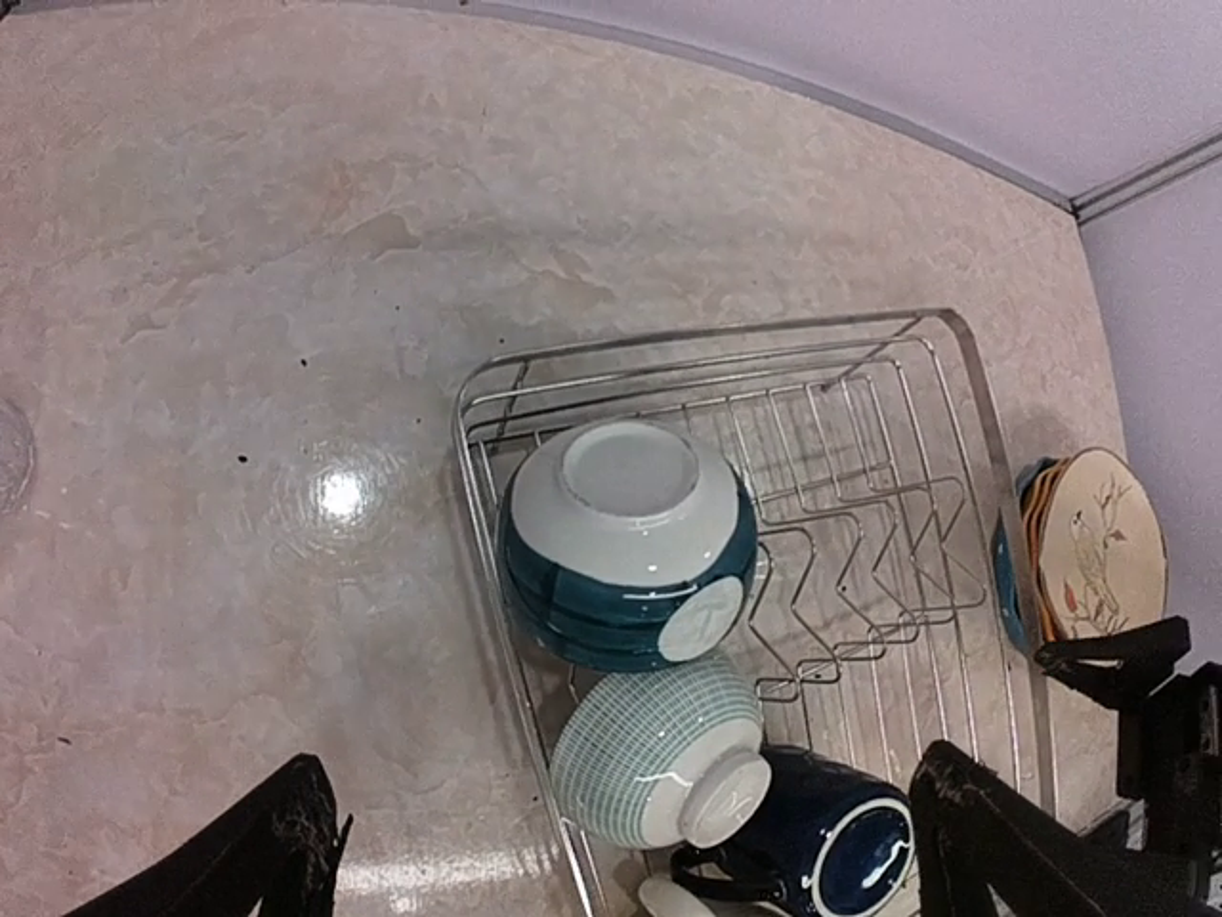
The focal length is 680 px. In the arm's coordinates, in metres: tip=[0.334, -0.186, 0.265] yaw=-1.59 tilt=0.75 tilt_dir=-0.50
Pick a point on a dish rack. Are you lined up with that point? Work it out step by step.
Dish rack: at (860, 430)
Where the gripper would land if it went straight down: (424, 652)
Error right in the image ≈ 0.293 m
Error up in the image ≈ 0.135 m
Image right, in the arm's axes = (cos(yaw), sin(yaw)) = (cos(-1.59), sin(-1.59)) = (-0.019, -1.000)
Image up, in the arm's axes = (-sin(yaw), cos(yaw)) = (1.000, -0.019)
Move = error right × image right + error up × image up = 0.293 × (-0.019, -1.000) + 0.135 × (1.000, -0.019) = (0.129, -0.296) m
Target = tip + move = (0.334, -0.186) + (0.129, -0.296) = (0.463, -0.482) m
Distance to move = √(0.129² + (-0.296)²) = 0.323 m
Lined up (within 0.02 m)? 0.323 ≥ 0.02, so no
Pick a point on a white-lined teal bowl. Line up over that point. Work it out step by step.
White-lined teal bowl: at (659, 765)
Where the gripper would land if it went straight down: (424, 652)
Error right in the image ≈ 0.078 m
Error up in the image ≈ -0.041 m
Image right, in the arm's axes = (cos(yaw), sin(yaw)) = (cos(-1.59), sin(-1.59)) = (-0.019, -1.000)
Image up, in the arm's axes = (-sin(yaw), cos(yaw)) = (1.000, -0.019)
Move = error right × image right + error up × image up = 0.078 × (-0.019, -1.000) + (-0.041) × (1.000, -0.019) = (-0.042, -0.077) m
Target = tip + move = (0.334, -0.186) + (-0.042, -0.077) = (0.292, -0.263) m
Distance to move = √((-0.042)² + (-0.077)²) = 0.088 m
Lined up before the move (within 0.02 m)? 0.088 ≥ 0.02, so no
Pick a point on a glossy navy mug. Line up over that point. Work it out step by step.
Glossy navy mug: at (825, 849)
Where the gripper would land if it went straight down: (424, 652)
Error right in the image ≈ 0.162 m
Error up in the image ≈ -0.097 m
Image right, in the arm's axes = (cos(yaw), sin(yaw)) = (cos(-1.59), sin(-1.59)) = (-0.019, -1.000)
Image up, in the arm's axes = (-sin(yaw), cos(yaw)) = (1.000, -0.019)
Move = error right × image right + error up × image up = 0.162 × (-0.019, -1.000) + (-0.097) × (1.000, -0.019) = (-0.100, -0.160) m
Target = tip + move = (0.334, -0.186) + (-0.100, -0.160) = (0.234, -0.346) m
Distance to move = √((-0.100)² + (-0.160)²) = 0.189 m
Lined up before the move (within 0.02 m)? 0.189 ≥ 0.02, so no
